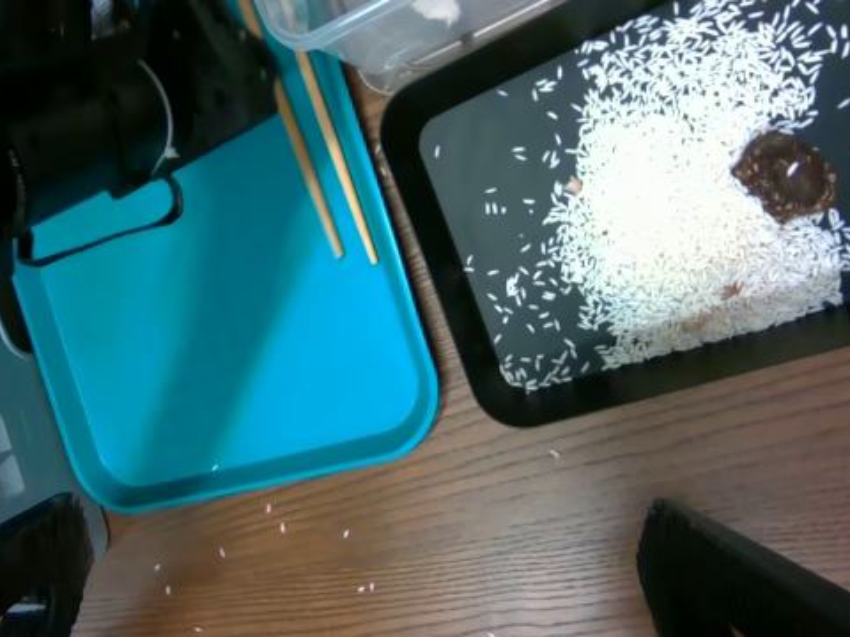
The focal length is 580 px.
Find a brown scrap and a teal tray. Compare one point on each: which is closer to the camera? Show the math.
Brown scrap: at (787, 172), depth ≈ 25.4 cm
Teal tray: at (243, 354), depth ≈ 39.2 cm
Comparison: 25.4 < 39.2
Answer: brown scrap
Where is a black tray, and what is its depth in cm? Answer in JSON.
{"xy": [510, 399], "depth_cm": 32.7}
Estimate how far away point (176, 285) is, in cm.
40.5
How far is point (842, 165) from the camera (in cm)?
26.1
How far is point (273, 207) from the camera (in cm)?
37.0
